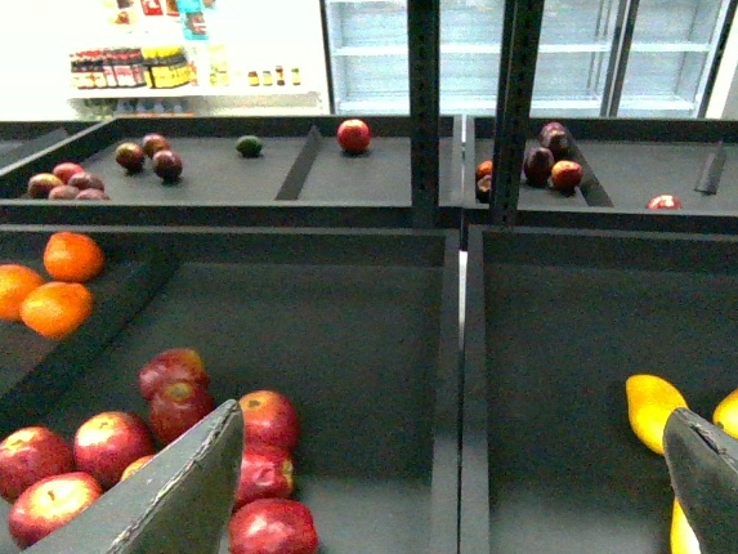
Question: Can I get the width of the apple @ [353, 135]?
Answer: 0.3 ft

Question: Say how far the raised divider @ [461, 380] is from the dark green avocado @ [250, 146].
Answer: About 3.7 ft, straight-line.

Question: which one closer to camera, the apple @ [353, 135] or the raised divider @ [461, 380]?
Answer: Pretty sure it's the raised divider.

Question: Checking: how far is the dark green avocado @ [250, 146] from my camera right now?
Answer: I'd say 4.9 ft.

